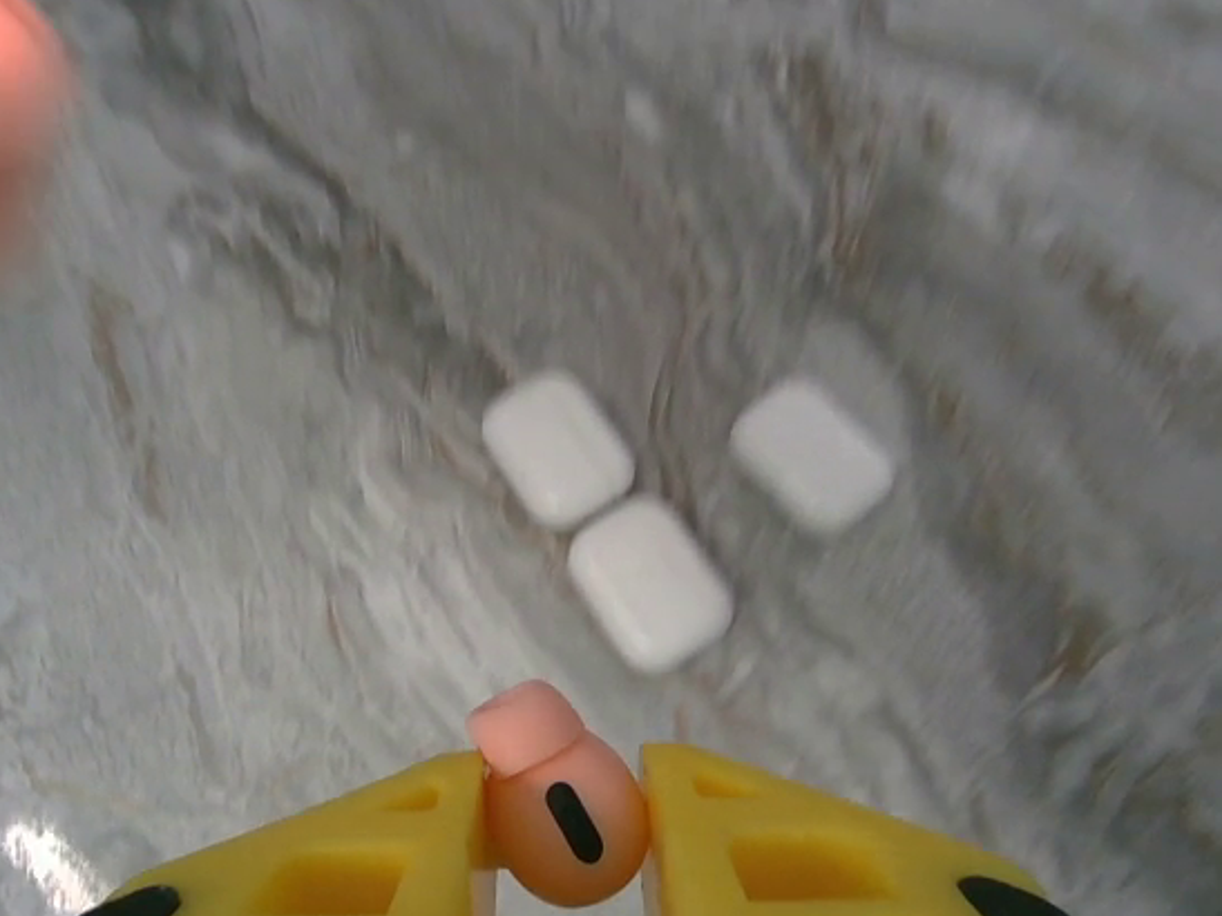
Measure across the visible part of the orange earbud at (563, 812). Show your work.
Actual span: about 2.1 cm
Edges: (504, 693), (606, 897)
Span in pixels = sqrt((606 - 504)^2 + (897 - 693)^2) = 228 px
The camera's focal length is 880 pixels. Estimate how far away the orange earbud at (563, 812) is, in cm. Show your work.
Distance = focal length * actual span / span in pixels = 880 * 2.1 / 228 = 8.1 cm
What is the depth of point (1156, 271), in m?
0.38
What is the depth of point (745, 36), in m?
0.44
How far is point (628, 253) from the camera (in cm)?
38.7
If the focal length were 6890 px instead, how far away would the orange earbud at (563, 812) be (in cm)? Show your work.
Distance = focal length * actual span / span in pixels = 6890 * 2.1 / 228 = 63.5 cm
